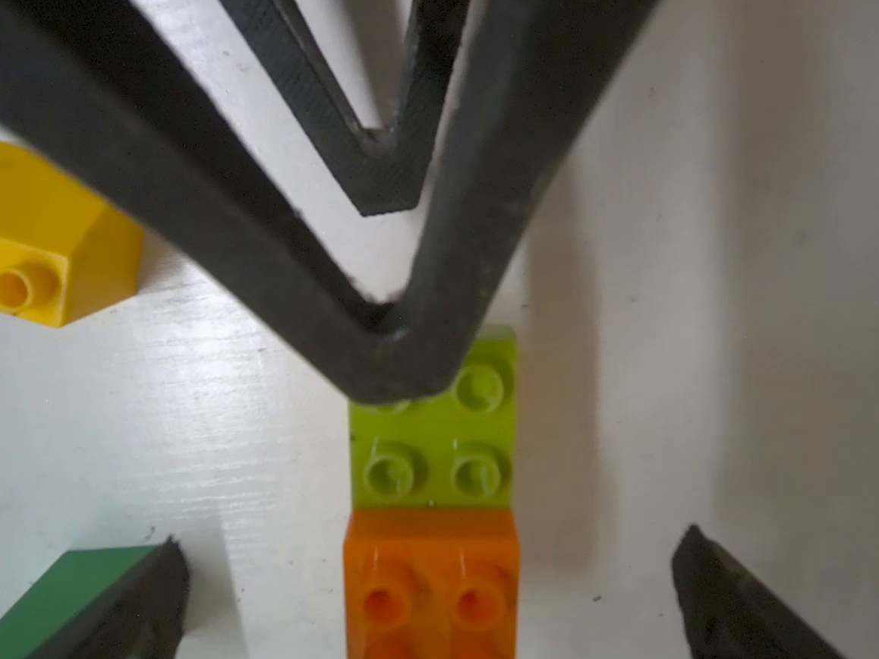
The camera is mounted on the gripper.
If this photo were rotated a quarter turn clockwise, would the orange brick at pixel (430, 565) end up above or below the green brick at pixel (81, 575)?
below
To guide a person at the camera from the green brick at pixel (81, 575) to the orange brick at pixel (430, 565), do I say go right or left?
right
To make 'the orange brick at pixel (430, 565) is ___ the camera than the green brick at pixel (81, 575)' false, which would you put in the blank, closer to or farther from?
farther from
